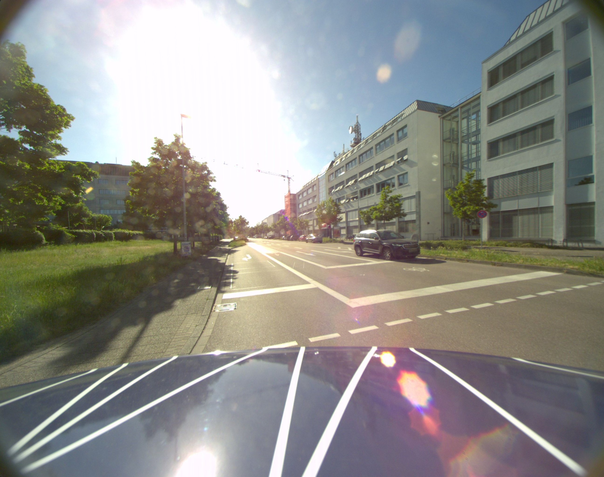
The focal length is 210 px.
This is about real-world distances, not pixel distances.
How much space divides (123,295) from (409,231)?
34.0m

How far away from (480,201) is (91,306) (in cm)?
2461

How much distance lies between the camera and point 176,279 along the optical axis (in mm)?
8224

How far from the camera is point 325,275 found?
29.0 feet

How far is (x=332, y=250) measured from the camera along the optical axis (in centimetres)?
1992

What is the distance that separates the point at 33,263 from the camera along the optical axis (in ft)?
42.4

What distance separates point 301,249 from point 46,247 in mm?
27674

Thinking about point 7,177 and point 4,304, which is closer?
point 4,304

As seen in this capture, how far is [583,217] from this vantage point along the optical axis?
15986 millimetres

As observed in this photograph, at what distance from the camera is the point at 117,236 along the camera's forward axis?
3898 centimetres

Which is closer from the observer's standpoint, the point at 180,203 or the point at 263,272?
the point at 263,272

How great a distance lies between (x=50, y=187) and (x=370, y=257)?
15.3m

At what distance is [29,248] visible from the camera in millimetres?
21563

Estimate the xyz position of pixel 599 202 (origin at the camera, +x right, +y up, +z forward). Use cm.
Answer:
(2110, 276, 1508)

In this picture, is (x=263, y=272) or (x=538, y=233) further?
(x=538, y=233)

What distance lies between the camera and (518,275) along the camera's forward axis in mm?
7294

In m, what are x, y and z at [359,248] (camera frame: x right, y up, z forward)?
(3.71, -0.52, 13.85)

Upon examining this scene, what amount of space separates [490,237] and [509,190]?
5639 mm

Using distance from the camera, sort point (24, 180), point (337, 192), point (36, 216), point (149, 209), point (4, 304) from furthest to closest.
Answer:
point (337, 192) → point (36, 216) → point (149, 209) → point (24, 180) → point (4, 304)

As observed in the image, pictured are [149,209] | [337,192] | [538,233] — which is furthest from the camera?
[337,192]

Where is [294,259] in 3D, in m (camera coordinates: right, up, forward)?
(-0.62, -1.28, 14.55)

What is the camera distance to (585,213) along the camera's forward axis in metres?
18.5

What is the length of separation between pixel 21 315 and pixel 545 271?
1415cm
